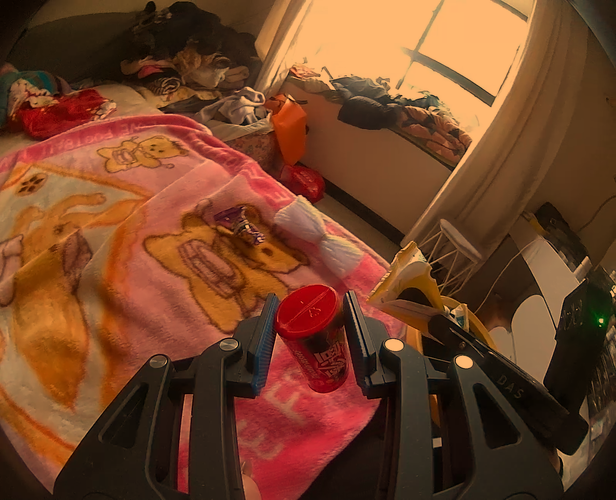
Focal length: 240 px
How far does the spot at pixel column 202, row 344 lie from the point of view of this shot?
19.9 cm, roughly.
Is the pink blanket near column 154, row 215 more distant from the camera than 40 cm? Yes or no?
No.
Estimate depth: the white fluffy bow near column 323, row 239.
I'd say 37.1 cm.
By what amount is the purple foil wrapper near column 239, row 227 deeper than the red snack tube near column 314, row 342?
It's 23.5 cm farther away.
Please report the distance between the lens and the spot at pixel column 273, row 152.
The spot at pixel column 273, row 152 sits about 148.3 cm away.
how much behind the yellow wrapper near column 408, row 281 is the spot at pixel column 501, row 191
About 82.3 cm further away.
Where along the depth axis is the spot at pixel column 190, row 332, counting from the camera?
Around 20.1 cm.
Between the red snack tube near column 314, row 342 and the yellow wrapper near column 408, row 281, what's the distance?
Roughly 11.9 cm.
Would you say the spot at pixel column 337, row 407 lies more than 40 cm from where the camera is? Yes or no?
No.
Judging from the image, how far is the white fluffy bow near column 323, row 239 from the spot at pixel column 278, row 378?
I'd say 22.3 cm.
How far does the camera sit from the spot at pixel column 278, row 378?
It's 20.7 cm away.
